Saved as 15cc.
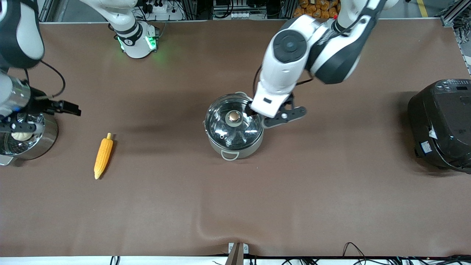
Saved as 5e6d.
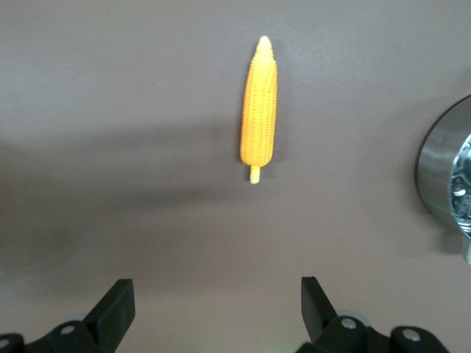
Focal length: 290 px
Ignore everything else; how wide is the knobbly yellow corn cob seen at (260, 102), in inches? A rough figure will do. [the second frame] ~2 inches
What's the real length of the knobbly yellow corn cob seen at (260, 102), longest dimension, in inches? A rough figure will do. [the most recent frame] ~9 inches
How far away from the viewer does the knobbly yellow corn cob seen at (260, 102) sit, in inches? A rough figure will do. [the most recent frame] ~16 inches
